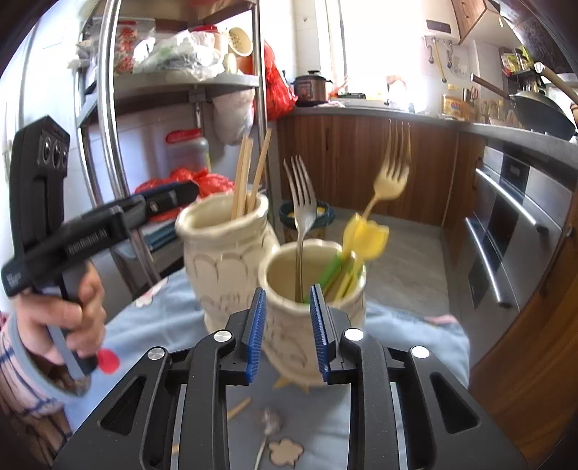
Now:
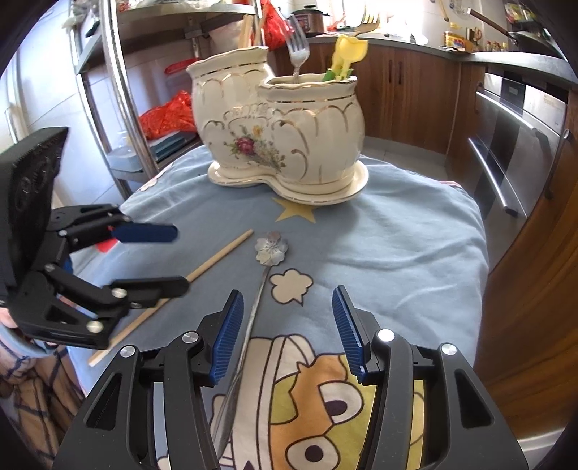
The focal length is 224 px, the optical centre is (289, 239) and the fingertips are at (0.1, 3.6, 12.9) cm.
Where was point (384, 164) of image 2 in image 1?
[383, 316]
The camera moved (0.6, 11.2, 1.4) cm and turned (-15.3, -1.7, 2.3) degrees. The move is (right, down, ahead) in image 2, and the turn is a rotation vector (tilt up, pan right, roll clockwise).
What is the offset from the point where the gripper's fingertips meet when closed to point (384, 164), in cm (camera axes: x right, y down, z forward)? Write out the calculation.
Same point in image 1: (383, 316)
Lens distortion: too large to triangulate
Estimated depth: about 24.0 cm
Right of the camera: about 11.5 cm
Down from the camera: about -9.0 cm
Offset = (right, down, depth) - fingertips = (11.5, -9.0, 24.0) - (0.1, 3.6, 12.9) = (11.4, -12.6, 11.1) cm
Would closing now pinch that exact spot? no
